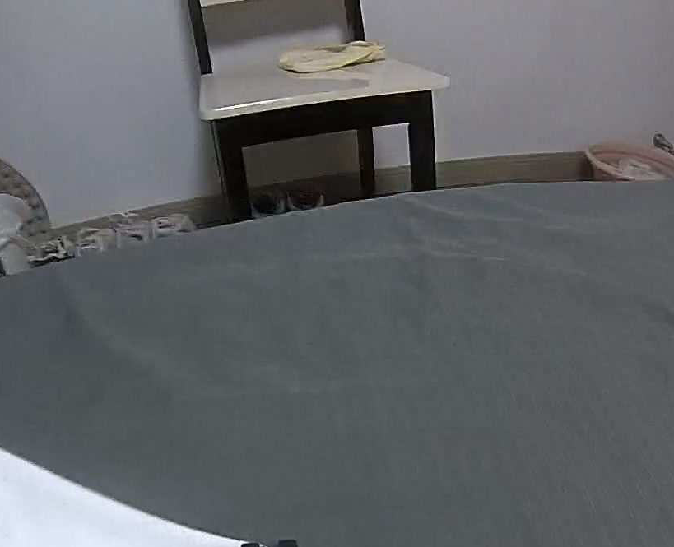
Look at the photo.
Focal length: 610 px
Determine whether point (368, 392) or point (374, 502) is closer to the camera.

Point (374, 502).

Let me check the distance from point (234, 486) to point (374, 502). In inches, please.

1.9 in.

Does point (252, 497) lie beyond 3 in of the camera?

Yes.

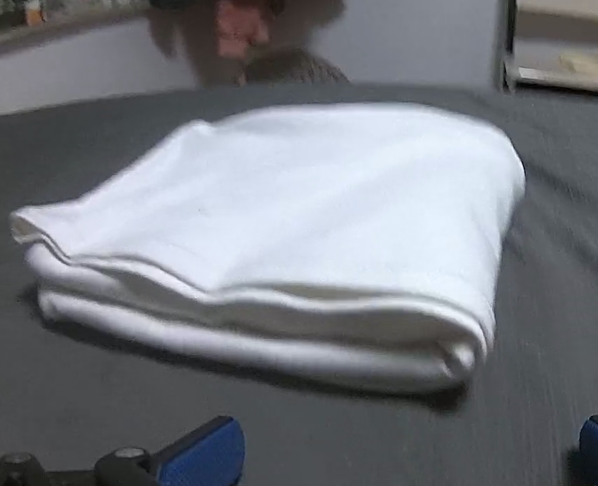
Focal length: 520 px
Determine whether point (275, 375) or point (587, 190) is closer to the camera.

Point (275, 375).

Let me check the distance from point (252, 262) to point (275, 375). In inches, please.

1.5 in.

Does point (252, 262) lie beyond 3.7 in of the camera?

Yes.

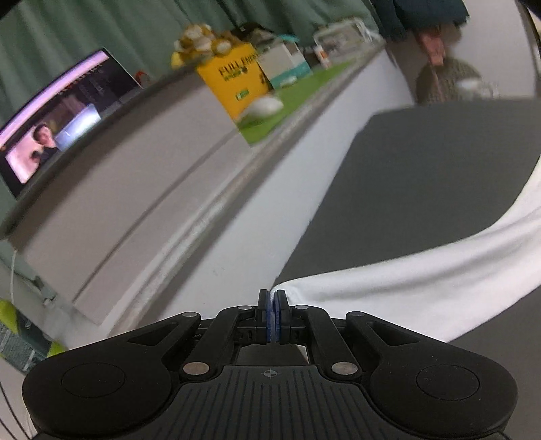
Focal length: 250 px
Determine whether point (352, 258) or point (359, 151) is closer to the camera.

Point (352, 258).

Let me check the distance from point (97, 133) to point (456, 124). In inches, please.

22.5 in.

Does point (95, 227) lie beyond 6 in of the camera?

Yes.

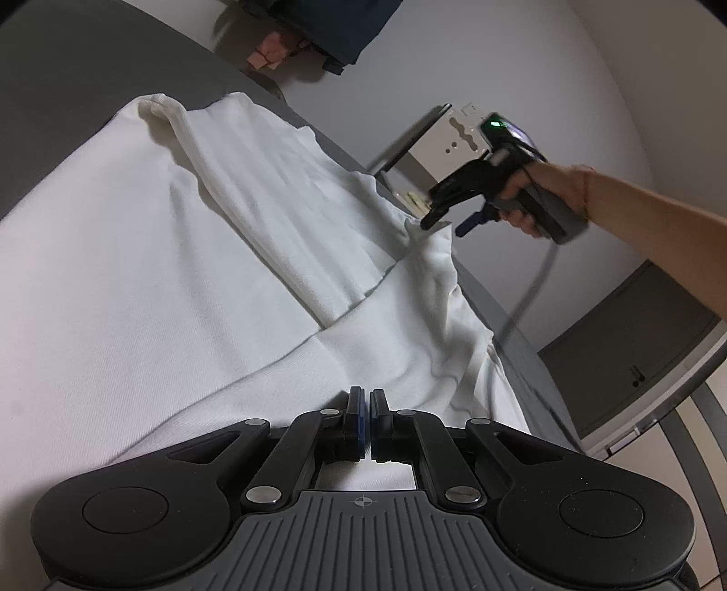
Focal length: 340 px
Determine whether point (433, 107) or point (195, 310) is closer to the camera.

Point (195, 310).

Let me check the distance from point (556, 136) to point (433, 107). In inches, please.

30.2 in.

Does point (140, 264) lie beyond 2.2 in of the camera?

Yes.

